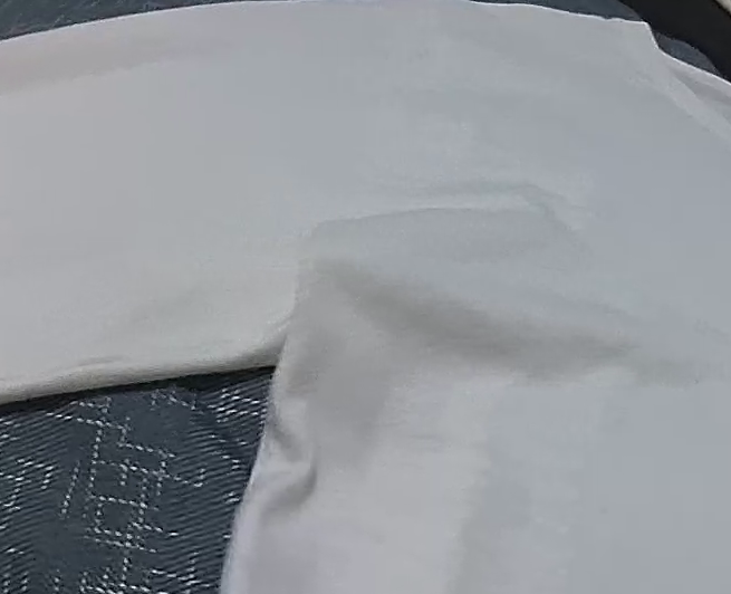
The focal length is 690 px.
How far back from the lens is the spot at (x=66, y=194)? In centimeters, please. It's roughly 17.9 centimeters from the lens.
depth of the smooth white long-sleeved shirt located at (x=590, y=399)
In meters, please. Maybe 0.167 meters.
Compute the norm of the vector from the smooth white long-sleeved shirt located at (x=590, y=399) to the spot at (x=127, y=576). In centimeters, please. Roughly 11.7 centimeters in a straight line.
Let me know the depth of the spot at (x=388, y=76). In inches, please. Approximately 9.9 inches.
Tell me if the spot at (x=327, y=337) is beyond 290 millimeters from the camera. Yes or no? No.
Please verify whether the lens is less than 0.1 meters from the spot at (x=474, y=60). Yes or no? No.
